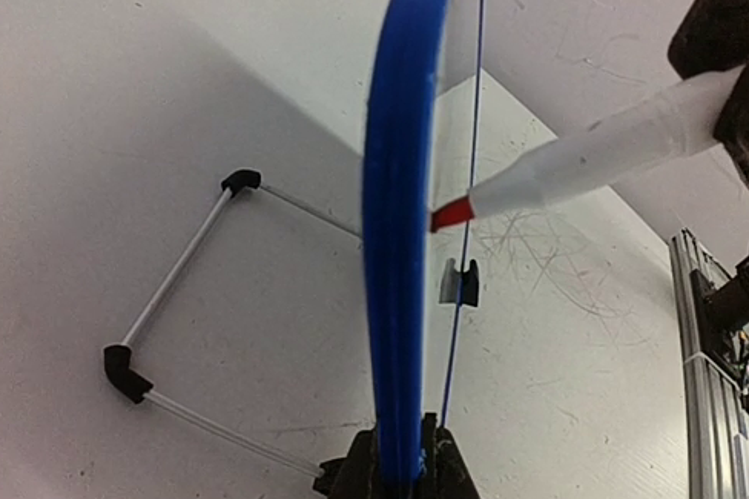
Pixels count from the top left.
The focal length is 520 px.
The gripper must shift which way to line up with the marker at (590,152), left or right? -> To bring the tool in line with the marker at (590,152), nudge it right.
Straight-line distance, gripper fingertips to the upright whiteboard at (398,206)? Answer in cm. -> Measured at the fingertips, my distance to the upright whiteboard at (398,206) is 6.7 centimeters.
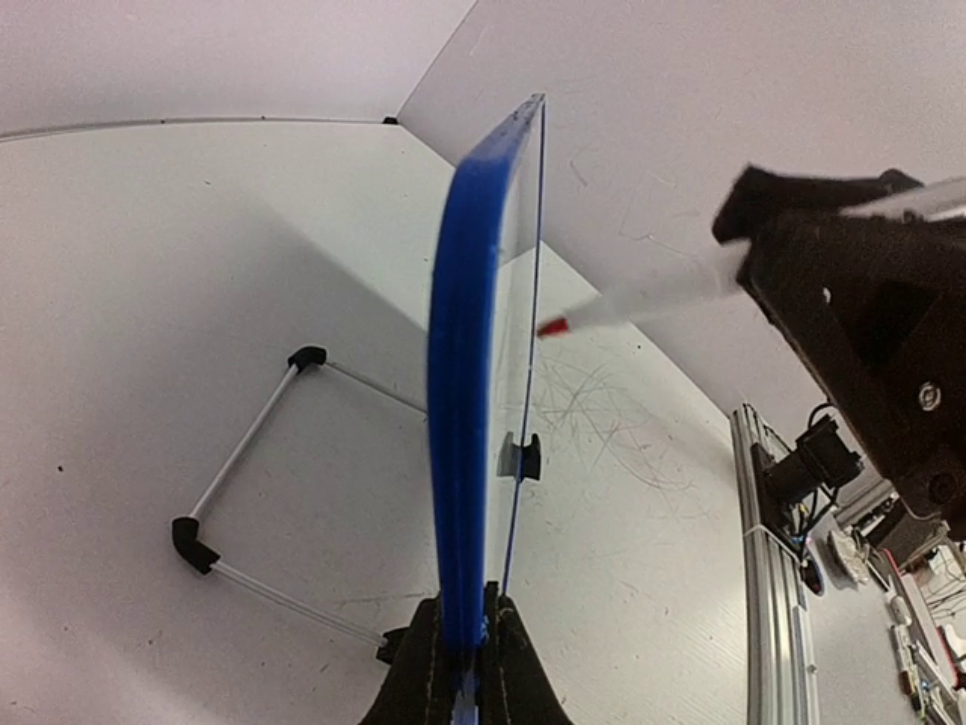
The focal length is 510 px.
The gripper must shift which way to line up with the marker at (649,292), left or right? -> To bring the tool in line with the marker at (649,292), nudge it right.
